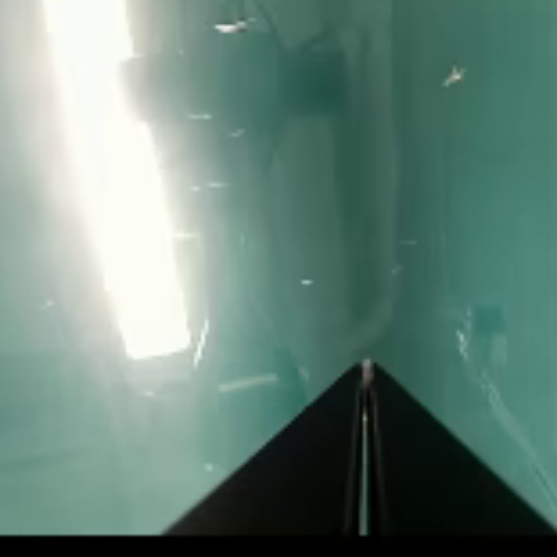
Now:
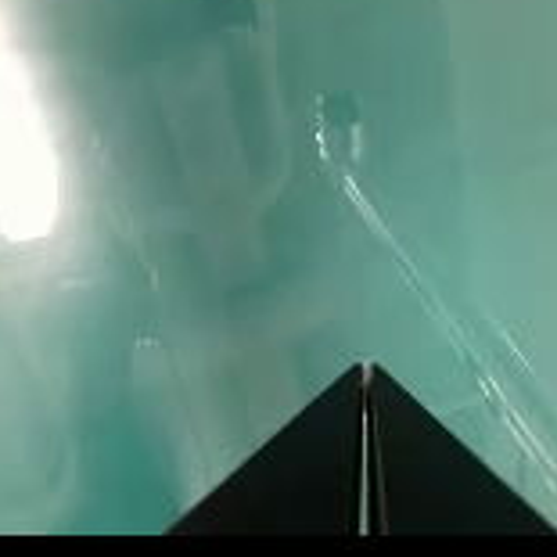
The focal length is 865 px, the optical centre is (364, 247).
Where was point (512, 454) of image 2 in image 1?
out of view
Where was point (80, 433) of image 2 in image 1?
out of view
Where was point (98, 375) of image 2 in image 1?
out of view
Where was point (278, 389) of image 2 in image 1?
out of view
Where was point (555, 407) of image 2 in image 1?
out of view
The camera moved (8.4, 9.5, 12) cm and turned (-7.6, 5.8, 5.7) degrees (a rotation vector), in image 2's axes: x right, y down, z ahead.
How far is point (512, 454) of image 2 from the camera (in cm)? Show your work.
In image 1: out of view, so can't triangulate
Depth by eye ≈ 38.0 cm
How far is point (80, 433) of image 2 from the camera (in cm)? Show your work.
In image 1: out of view, so can't triangulate
Depth by eye ≈ 31.4 cm
